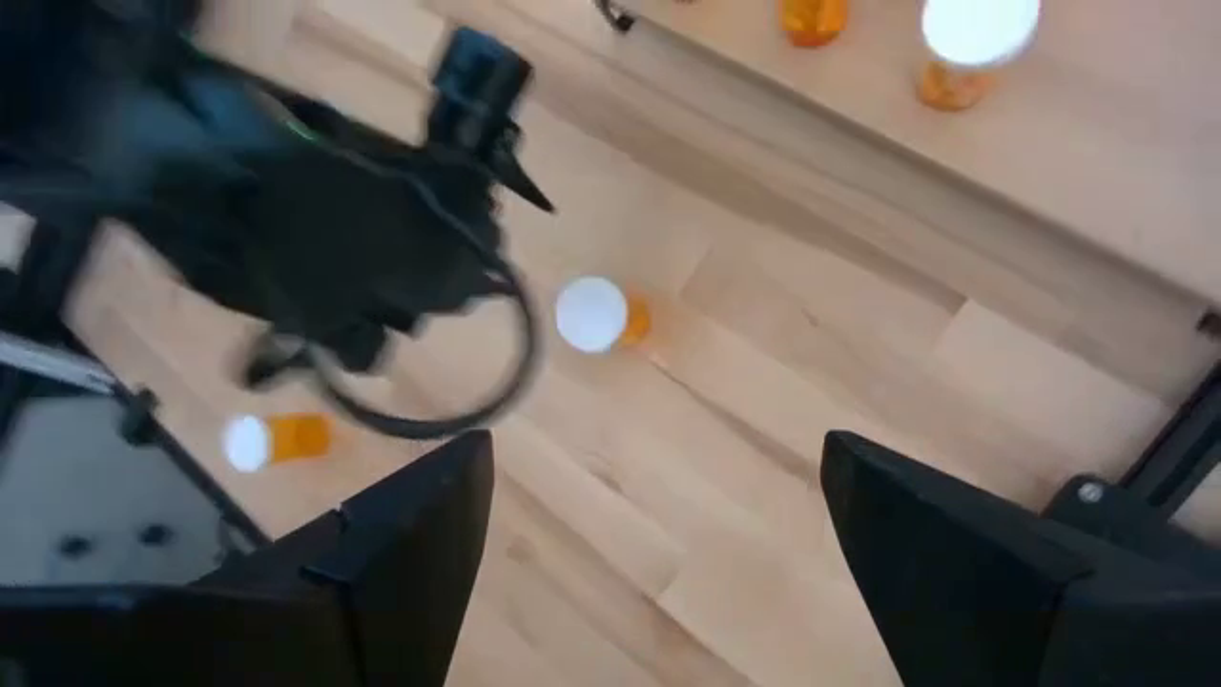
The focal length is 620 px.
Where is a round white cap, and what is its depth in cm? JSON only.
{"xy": [248, 436], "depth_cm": 47.9}
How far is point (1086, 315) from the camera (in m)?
0.341
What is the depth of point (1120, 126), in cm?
30.1
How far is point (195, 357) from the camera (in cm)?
60.0
